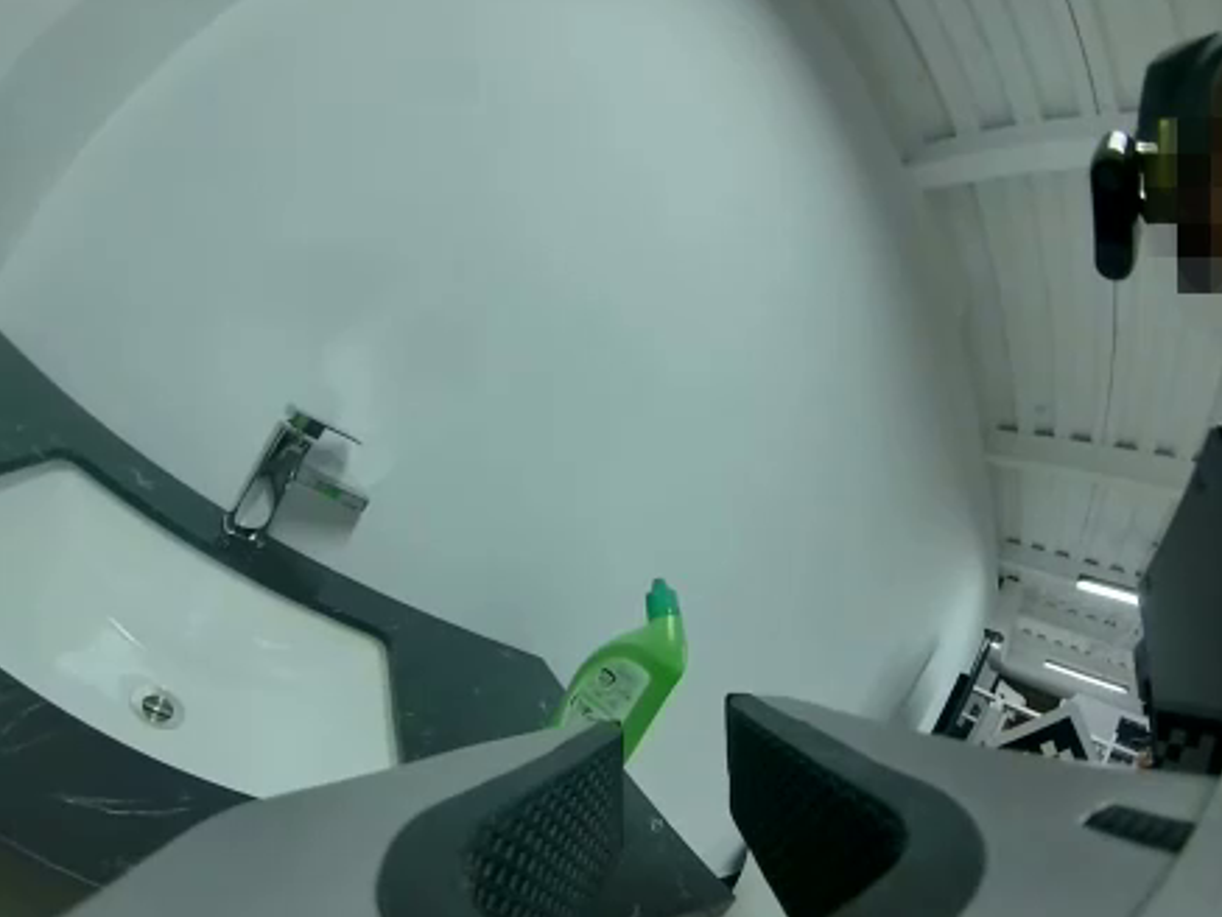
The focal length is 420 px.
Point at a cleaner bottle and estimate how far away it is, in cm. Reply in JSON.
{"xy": [627, 675], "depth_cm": 35.7}
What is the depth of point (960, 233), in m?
1.384
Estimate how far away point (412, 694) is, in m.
0.368
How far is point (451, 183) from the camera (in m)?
0.468
